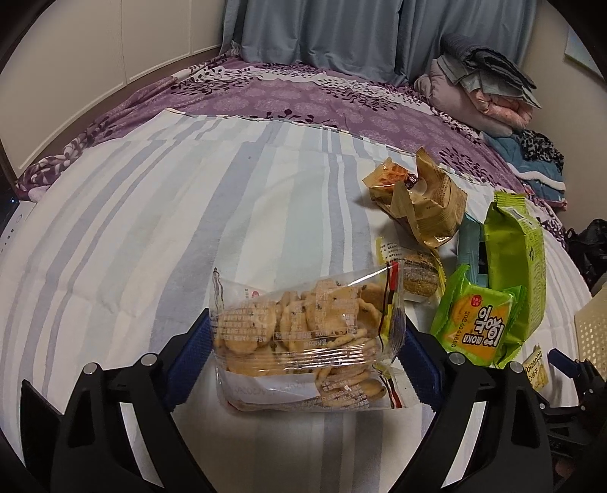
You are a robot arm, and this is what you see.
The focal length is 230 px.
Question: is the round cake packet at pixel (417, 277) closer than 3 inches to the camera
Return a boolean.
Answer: False

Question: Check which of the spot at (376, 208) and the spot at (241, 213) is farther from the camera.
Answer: The spot at (376, 208)

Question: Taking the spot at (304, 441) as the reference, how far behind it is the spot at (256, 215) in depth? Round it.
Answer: 4 inches

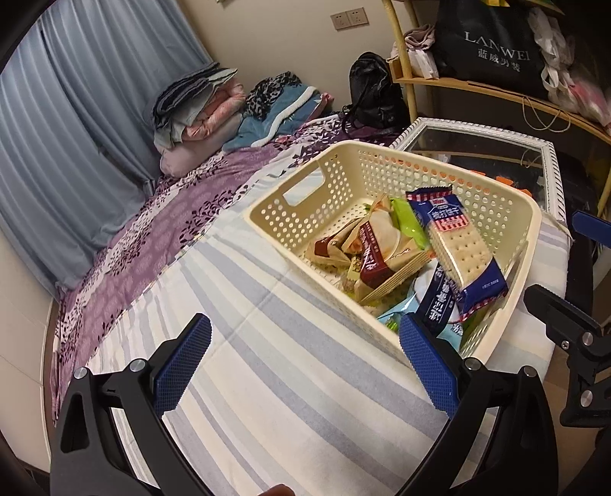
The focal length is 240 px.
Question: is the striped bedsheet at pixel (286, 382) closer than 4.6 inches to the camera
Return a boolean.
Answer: False

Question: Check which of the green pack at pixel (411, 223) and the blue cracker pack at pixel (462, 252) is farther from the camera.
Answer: The green pack

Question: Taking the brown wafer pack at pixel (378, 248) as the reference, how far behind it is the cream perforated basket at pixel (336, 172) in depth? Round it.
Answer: 6 inches

